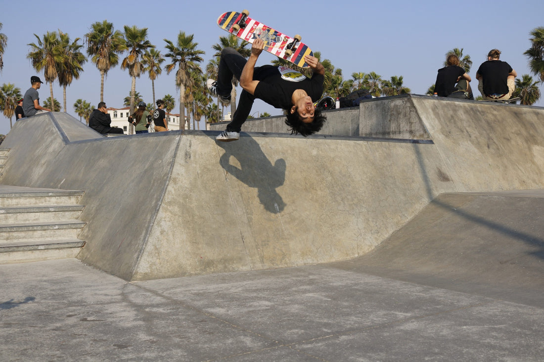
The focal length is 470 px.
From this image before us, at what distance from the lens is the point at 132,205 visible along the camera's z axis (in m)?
5.98

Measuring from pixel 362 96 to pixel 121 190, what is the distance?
9355 mm

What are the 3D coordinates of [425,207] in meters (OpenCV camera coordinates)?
(2.45, 0.42, 7.56)

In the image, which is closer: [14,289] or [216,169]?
[14,289]

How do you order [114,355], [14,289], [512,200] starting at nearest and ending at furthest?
[114,355] < [14,289] < [512,200]

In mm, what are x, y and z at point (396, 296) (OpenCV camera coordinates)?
(1149, 1064, 4371)

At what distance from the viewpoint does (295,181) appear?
6.74 m

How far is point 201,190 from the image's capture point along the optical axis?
19.5 ft

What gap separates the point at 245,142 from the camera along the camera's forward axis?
22.1ft

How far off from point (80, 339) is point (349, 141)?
5.48 m

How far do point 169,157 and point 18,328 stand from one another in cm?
302

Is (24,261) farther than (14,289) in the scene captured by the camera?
Yes

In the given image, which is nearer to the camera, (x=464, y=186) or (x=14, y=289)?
(x=14, y=289)

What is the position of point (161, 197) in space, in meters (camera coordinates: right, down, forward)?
(-1.30, 0.20, 5.60)

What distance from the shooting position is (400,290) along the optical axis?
4621mm

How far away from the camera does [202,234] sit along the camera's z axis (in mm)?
5625

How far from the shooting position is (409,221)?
7219 millimetres

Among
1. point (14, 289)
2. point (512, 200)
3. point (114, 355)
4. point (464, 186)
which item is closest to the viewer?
point (114, 355)

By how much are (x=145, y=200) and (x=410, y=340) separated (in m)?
3.75

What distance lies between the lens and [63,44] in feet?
177

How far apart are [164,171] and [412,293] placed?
10.7 feet

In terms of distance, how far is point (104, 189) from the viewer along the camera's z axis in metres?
6.90

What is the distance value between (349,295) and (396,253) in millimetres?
2151
